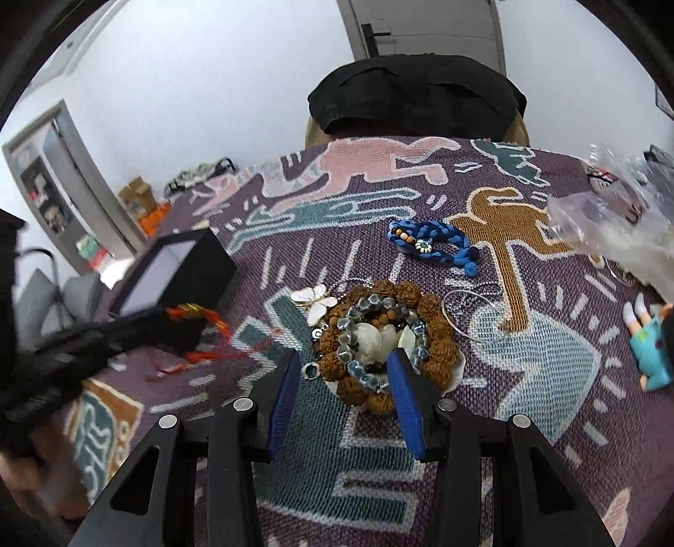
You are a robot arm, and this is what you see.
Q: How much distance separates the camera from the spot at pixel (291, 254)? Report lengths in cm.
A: about 25.8 centimeters
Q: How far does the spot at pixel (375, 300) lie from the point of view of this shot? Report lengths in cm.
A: about 16.2 centimeters
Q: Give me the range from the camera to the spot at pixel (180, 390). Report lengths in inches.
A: about 7.2 inches
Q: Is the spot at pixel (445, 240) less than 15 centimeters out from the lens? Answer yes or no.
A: no
